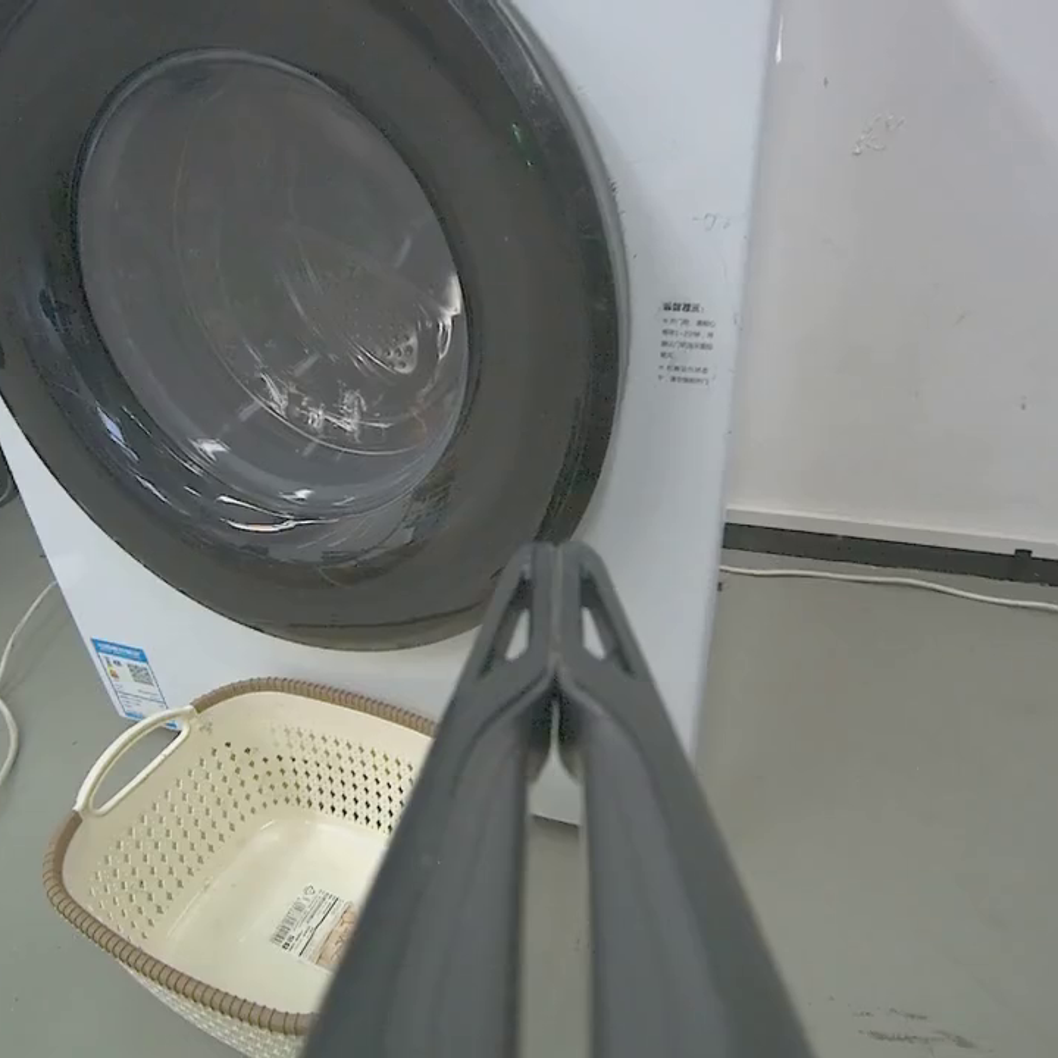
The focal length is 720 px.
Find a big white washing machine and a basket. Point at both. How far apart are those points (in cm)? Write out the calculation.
Big white washing machine: at (337, 232), depth ≈ 46.5 cm
Basket: at (212, 869), depth ≈ 64.4 cm
Difference across the image ≈ 52.7 cm
Depth difference = 64.4 - 46.5 = 17.9 cm
Distance = √(difference across the image² + depth difference²) = √(52.7² + 17.9²) = 55.7 cm
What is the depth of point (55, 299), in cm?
51.4
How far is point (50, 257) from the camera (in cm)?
50.1
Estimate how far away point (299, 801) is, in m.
0.694
